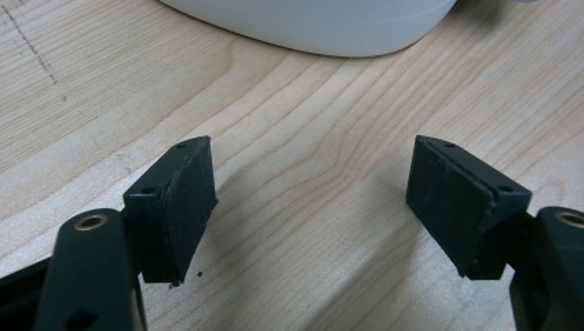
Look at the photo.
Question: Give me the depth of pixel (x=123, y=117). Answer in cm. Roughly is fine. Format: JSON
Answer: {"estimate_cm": 12}

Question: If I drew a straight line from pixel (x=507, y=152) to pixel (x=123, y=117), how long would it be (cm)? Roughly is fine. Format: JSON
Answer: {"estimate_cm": 15}

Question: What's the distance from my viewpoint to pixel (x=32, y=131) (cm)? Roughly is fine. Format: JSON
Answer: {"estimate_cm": 11}

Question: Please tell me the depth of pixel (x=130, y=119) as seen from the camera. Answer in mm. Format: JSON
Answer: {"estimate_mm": 117}

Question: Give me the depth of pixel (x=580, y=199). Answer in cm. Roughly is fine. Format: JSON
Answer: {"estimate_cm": 11}

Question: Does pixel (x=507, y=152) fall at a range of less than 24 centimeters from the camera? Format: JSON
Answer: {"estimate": true}

